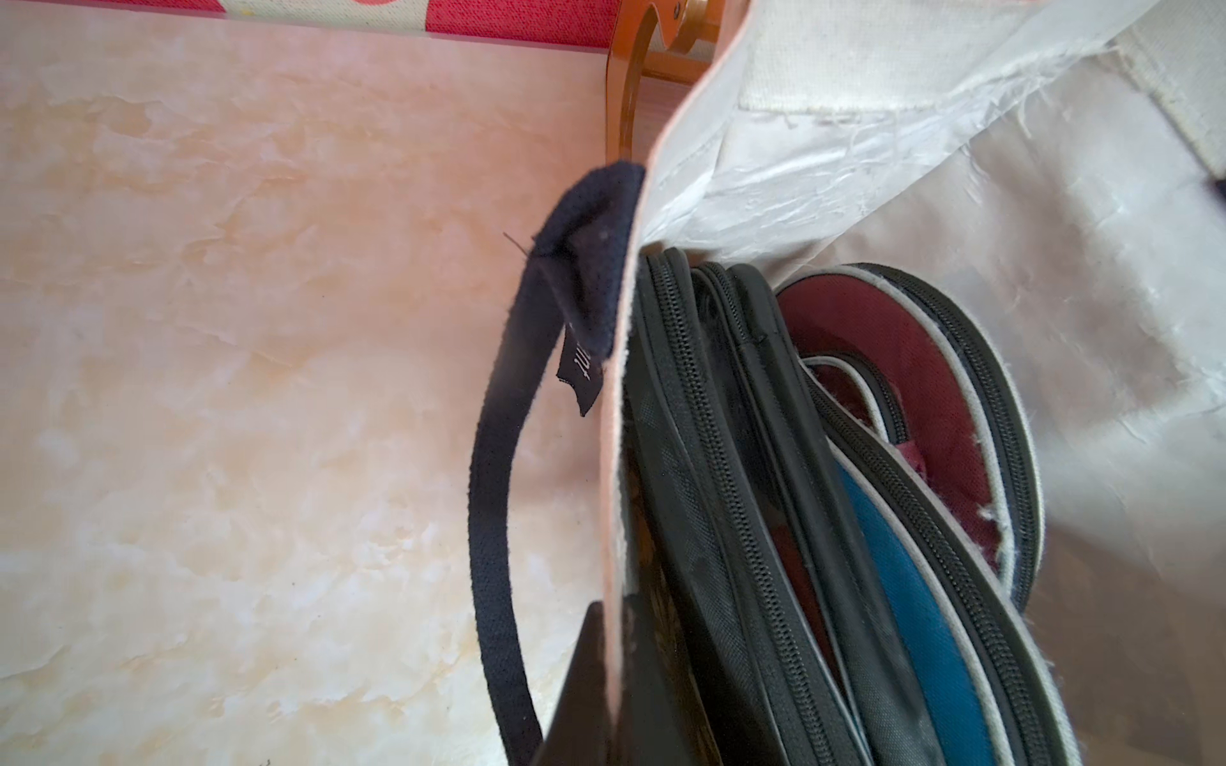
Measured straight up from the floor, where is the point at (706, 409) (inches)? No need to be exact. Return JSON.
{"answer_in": 8}
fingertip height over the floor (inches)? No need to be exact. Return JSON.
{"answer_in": 8}
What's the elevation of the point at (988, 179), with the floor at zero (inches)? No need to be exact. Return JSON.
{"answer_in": 8}
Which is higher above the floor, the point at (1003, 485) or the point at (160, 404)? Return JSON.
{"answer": "point at (1003, 485)"}
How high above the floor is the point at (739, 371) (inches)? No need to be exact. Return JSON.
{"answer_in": 8}
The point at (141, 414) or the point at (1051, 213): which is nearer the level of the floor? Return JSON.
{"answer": "point at (141, 414)"}
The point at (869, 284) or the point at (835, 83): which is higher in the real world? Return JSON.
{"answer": "point at (835, 83)"}
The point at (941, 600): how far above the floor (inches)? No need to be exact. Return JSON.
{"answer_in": 8}
